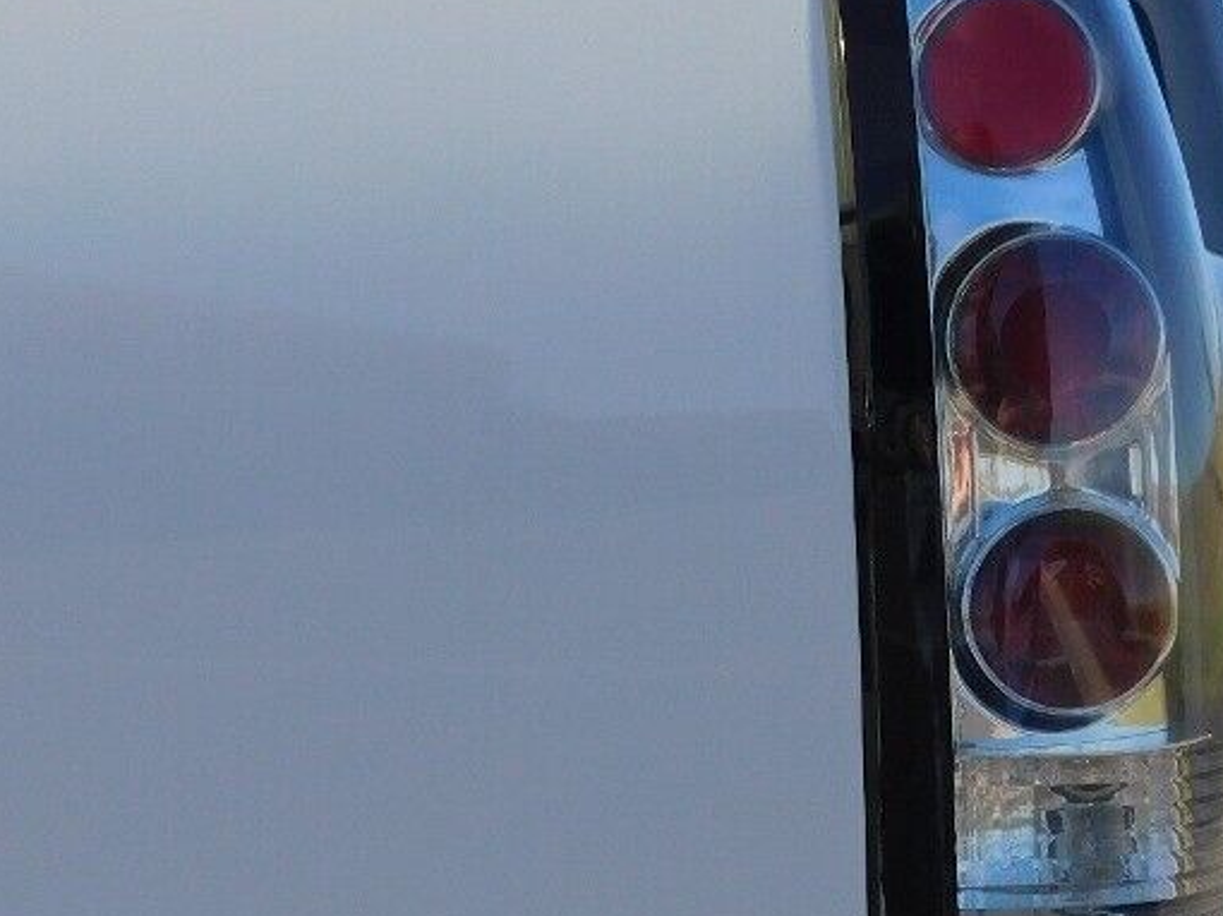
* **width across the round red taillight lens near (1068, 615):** 9.2 cm
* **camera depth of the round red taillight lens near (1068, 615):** 113.4 cm
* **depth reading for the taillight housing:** 113.2 cm
